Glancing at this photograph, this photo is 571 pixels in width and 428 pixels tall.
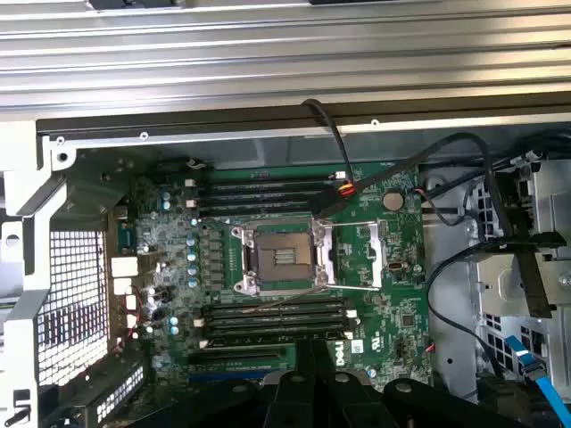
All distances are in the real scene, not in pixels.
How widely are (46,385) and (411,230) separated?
325 mm

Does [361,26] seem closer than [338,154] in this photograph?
No

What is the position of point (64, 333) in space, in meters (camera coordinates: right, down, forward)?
(-0.151, 0.080, 0.238)

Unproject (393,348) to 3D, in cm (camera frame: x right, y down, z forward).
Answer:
(11.0, 13.2, 35.5)

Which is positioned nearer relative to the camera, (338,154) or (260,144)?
(260,144)

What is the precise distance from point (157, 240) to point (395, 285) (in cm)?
24.7

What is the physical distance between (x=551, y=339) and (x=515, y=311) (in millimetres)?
39

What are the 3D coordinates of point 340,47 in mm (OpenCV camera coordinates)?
(62, -190, 388)

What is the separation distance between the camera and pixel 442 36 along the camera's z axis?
1.281 ft

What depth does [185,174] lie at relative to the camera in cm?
35.0

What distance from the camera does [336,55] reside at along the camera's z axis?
1.272 feet

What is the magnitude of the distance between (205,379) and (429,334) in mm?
237

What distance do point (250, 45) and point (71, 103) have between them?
0.21 metres

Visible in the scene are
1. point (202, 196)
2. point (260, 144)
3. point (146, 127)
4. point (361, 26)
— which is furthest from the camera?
point (361, 26)

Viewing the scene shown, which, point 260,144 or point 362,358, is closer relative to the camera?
point 260,144

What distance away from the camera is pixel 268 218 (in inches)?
14.07

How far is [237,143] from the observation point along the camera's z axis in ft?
0.84

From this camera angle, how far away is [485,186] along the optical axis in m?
0.35

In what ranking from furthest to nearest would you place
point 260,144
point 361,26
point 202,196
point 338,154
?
point 361,26 → point 202,196 → point 338,154 → point 260,144

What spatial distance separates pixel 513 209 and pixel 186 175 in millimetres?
297

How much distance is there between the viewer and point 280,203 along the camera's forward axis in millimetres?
357

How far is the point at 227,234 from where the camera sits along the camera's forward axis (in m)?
0.36

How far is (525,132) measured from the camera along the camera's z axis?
248 mm
